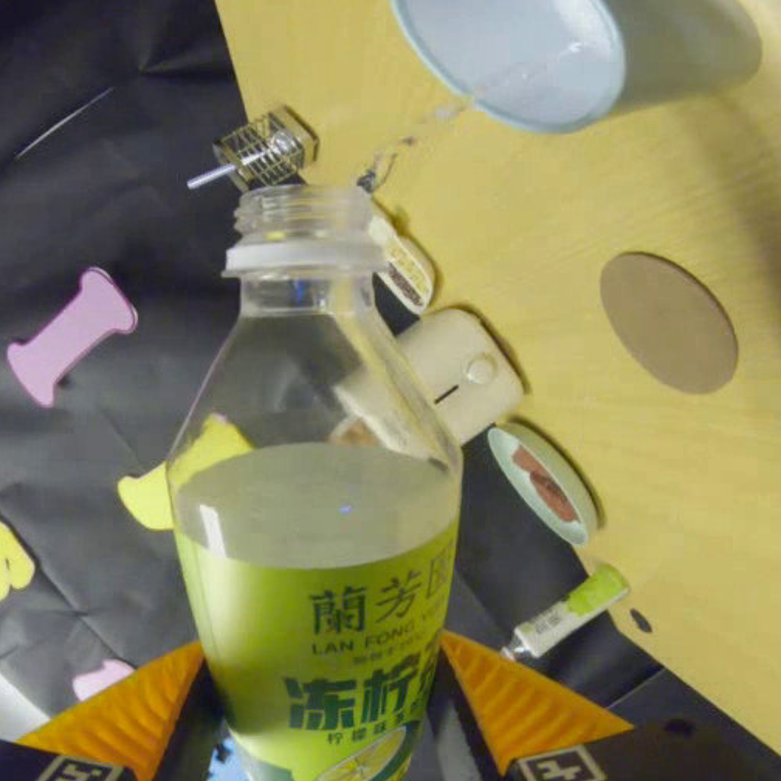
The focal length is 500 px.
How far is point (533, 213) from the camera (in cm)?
31.9
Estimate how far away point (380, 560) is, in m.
0.079
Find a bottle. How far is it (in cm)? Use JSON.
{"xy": [315, 462], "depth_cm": 8.1}
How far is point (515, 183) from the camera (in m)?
0.306
